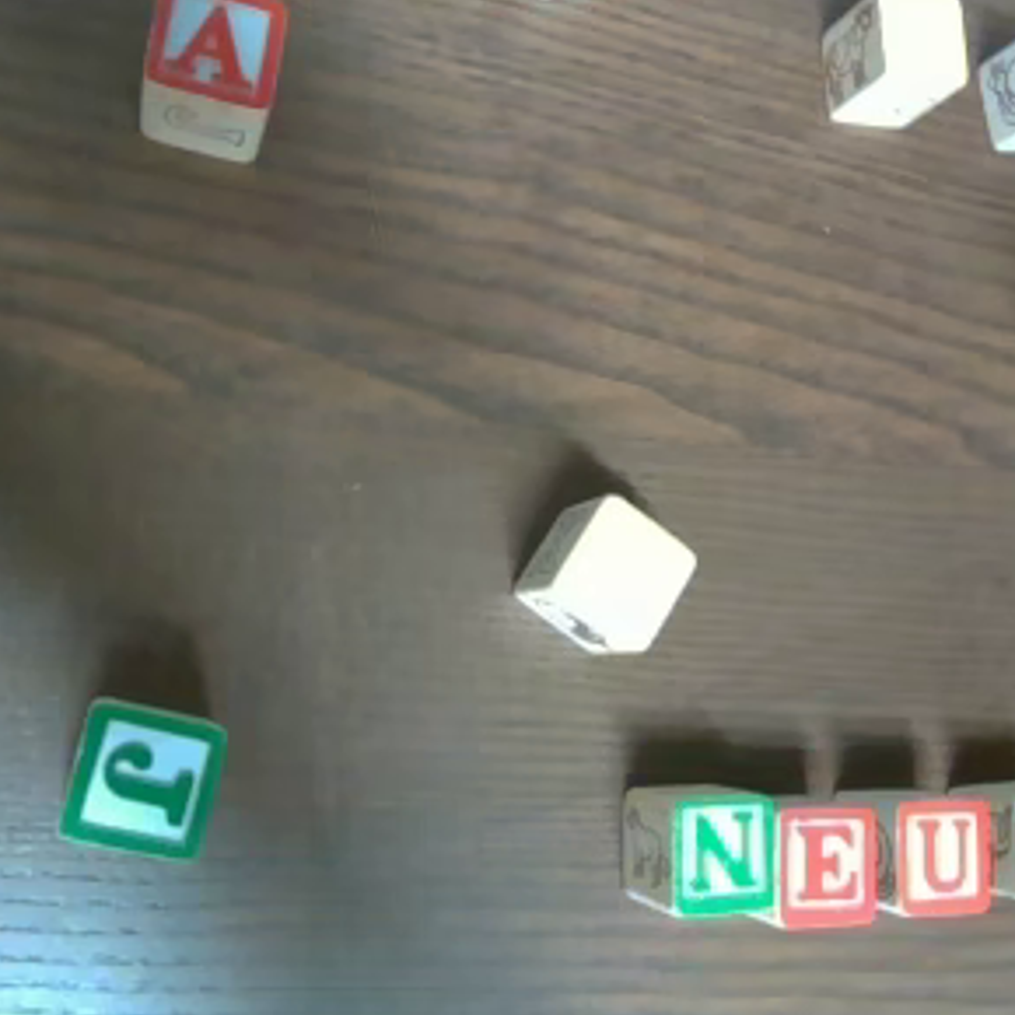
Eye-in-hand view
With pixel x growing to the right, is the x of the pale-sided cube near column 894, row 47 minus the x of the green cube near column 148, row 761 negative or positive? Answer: positive
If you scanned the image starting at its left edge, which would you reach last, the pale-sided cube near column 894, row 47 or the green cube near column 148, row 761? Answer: the pale-sided cube
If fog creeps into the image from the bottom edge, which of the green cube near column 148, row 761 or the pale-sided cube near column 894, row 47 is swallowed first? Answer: the green cube
